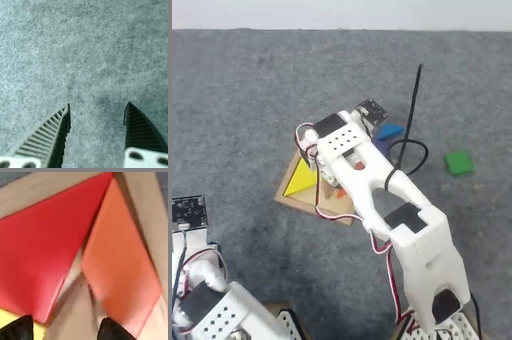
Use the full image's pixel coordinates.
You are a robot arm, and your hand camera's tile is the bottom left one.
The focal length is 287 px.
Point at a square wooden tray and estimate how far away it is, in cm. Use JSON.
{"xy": [165, 254], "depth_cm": 11.0}
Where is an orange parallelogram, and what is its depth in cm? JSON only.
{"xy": [120, 269], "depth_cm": 11.3}
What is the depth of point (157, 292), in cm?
11.5
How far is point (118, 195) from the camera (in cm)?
10.1
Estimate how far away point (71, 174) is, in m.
0.102
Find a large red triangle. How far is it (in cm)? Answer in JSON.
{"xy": [15, 267], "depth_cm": 11.9}
